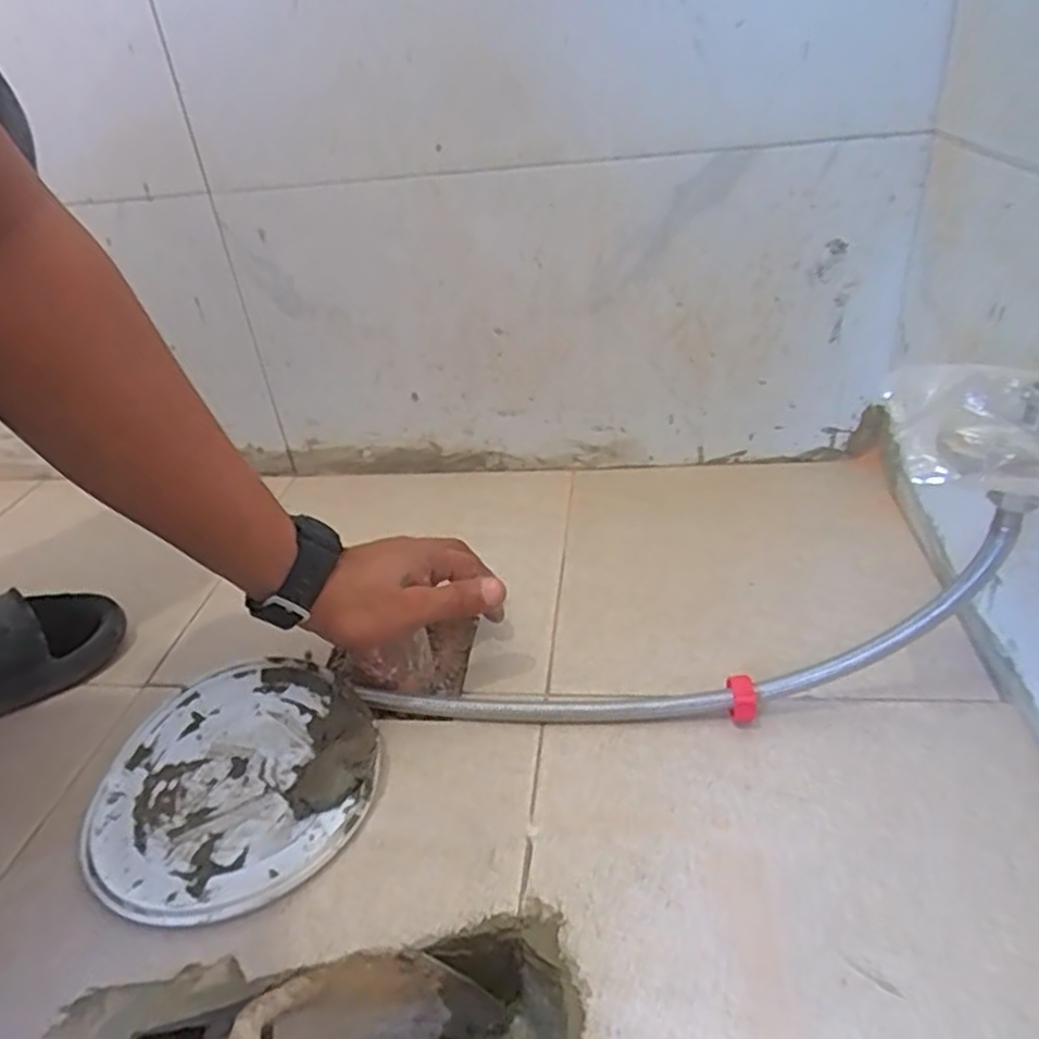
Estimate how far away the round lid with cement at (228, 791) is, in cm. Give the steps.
Opposite edges: (93, 795), (376, 795)
Physical span ≈ 16.9 cm
Span in the image = 376 - 93 = 283 px
Focal length ≈ 730 px
Distance = focal length · physical span / span in the image = 730 · 16.9 / 283 = 43.6 cm
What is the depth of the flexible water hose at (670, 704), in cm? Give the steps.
Opposite edges: (372, 709), (1022, 509)
Physical span ≈ 40.4 cm
Span in the image = √((1022 - 372)² + (709 - 509)²) = 680 px
Distance = focal length · physical span / span in the image = 730 · 40.4 / 680 = 43.4 cm
